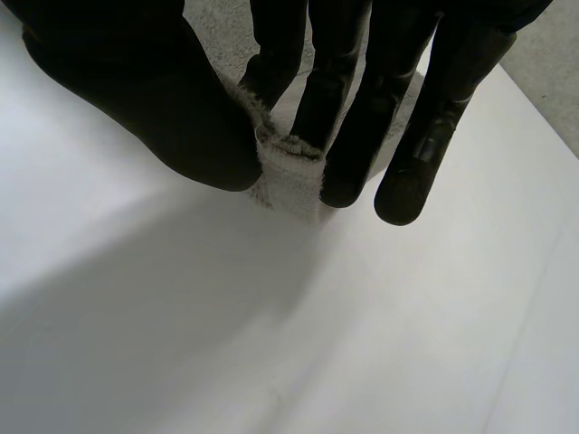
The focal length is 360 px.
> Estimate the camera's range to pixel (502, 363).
27.4cm
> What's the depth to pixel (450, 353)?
25.1cm
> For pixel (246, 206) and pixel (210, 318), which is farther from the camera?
Pixel (246, 206)
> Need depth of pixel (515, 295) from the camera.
32.1cm
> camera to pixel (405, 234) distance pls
28.0cm
